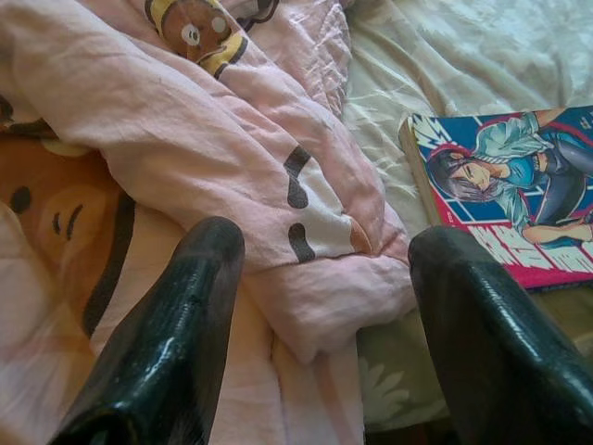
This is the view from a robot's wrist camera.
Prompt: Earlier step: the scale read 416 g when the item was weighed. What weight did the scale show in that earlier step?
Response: 416 g

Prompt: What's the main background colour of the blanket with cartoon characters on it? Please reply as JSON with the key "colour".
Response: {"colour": "pink"}

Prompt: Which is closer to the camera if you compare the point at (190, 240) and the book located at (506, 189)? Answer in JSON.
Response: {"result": "point at (190, 240)"}

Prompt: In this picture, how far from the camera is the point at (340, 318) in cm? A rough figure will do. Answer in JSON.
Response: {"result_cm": 18}

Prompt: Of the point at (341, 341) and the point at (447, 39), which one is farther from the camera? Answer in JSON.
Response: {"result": "point at (447, 39)"}

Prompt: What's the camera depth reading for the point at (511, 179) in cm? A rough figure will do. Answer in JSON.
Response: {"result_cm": 29}

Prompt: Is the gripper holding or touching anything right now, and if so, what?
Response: It doesn't appear to be holding anything.

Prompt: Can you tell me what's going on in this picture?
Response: Two black gripper fingers reach over a bed with a rumpled cartoon-print blanket and a comic-style book lying on a pale sheet.

